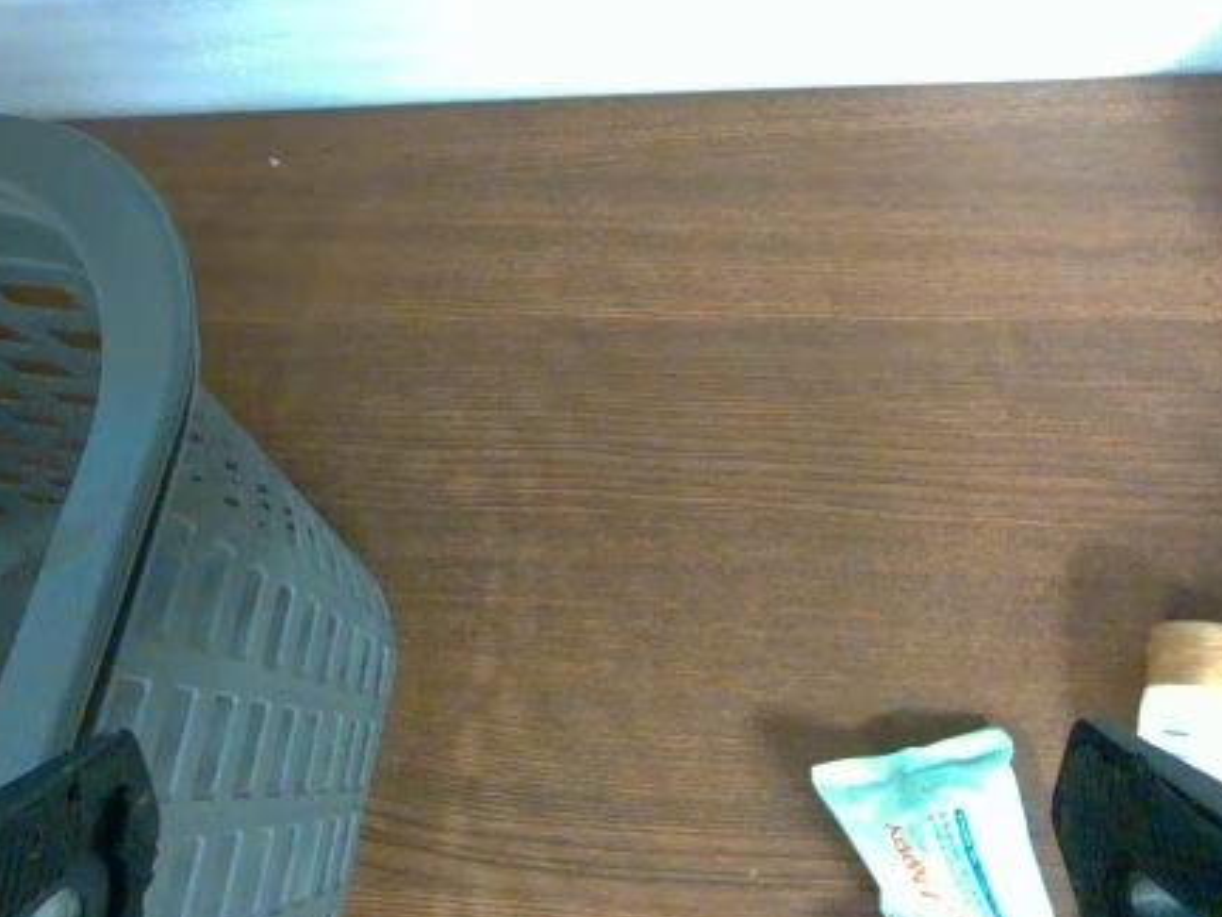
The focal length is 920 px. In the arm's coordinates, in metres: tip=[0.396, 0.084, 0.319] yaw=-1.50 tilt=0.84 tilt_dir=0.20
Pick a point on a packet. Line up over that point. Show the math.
Packet: at (926, 802)
Where the gripper would land: (714, 809)
Offset right in the image ≈ 0.084 m
Offset up in the image ≈ 0.003 m
Image right, in the arm's axes = (cos(yaw), sin(yaw)) = (cos(-1.50), sin(-1.50)) = (0.071, -0.997)
Image up, in the arm's axes = (-sin(yaw), cos(yaw)) = (0.997, 0.071)
Move = offset right × image right + offset up × image up = 0.084 × (0.071, -0.997) + 0.003 × (0.997, 0.071) = (0.009, -0.084) m
New position = tip + move = (0.396, 0.084) + (0.009, -0.084) = (0.405, 0.000) m
Distance to move = √(0.009² + (-0.084)²) = 0.084 m
Lined up before the move (within 0.02 m)? 0.084 ≥ 0.02, so no
